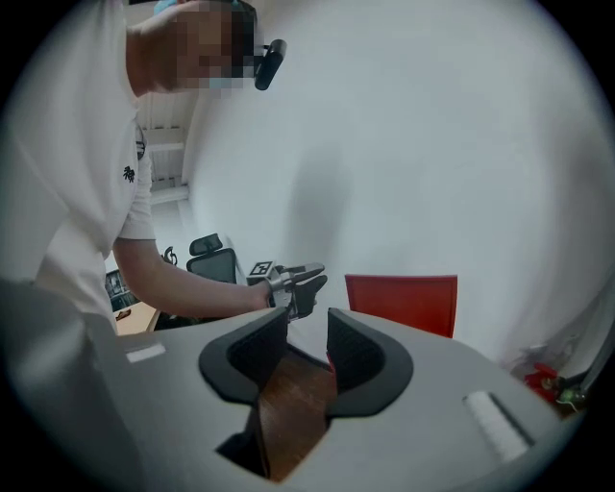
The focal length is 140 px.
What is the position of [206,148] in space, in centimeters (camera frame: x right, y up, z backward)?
(-94.7, 89.8, -104.9)

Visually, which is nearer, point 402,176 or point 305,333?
point 402,176

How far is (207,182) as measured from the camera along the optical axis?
1.169 metres

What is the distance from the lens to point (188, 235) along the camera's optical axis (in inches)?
84.77

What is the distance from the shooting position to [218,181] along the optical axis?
97.6 cm

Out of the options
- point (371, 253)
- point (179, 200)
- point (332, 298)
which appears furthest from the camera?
point (179, 200)

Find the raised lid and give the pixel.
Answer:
(404, 301)

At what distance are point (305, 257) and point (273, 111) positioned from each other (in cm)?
63.3

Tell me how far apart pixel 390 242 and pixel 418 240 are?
0.075 meters

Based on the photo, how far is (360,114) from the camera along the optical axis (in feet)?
1.013

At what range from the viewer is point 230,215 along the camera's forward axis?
37.36 inches

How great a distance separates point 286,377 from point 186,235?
2673mm

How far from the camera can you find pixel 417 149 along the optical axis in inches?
10.50

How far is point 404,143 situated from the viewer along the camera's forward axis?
28.0 centimetres

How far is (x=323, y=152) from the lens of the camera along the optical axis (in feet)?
1.388

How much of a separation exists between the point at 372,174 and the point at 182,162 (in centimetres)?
262.9

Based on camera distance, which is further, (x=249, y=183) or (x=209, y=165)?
(x=209, y=165)

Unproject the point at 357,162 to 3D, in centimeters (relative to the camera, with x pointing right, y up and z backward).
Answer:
(14.3, 23.2, -36.9)
